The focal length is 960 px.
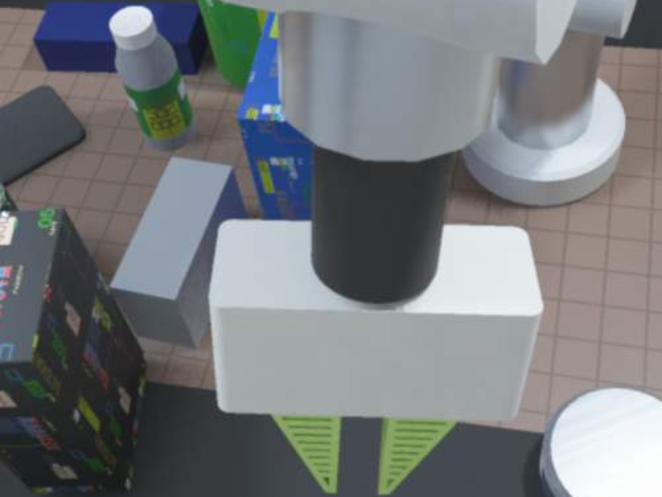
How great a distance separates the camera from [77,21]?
78.2 centimetres

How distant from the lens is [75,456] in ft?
1.77

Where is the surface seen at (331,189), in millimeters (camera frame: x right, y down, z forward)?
(0, -18, 295)

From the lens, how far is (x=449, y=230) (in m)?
0.35

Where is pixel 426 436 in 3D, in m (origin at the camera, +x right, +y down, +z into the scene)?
(0.038, 0.075, 0.386)

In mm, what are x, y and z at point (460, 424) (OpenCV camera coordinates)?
(78, 107, 584)

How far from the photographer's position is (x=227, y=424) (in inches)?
23.64

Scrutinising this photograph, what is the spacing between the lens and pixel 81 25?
2.553ft

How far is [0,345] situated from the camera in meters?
0.45

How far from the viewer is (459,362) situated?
33.7cm

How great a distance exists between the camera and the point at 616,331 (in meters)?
0.61

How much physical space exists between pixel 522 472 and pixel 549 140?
22.1cm

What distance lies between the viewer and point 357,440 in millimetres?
585
